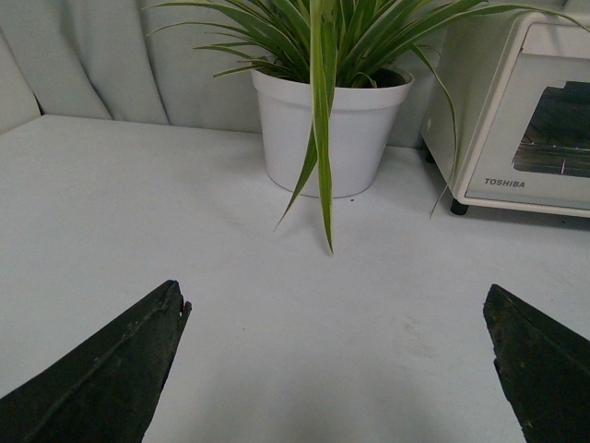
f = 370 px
how far apart the point at (132, 241) and the point at (588, 352)
In mm, please. 338 millimetres.
Of the point at (351, 153) and the point at (374, 424), which one is farther from the camera? The point at (351, 153).
Give the pixel coordinates of the oven. (535, 189)
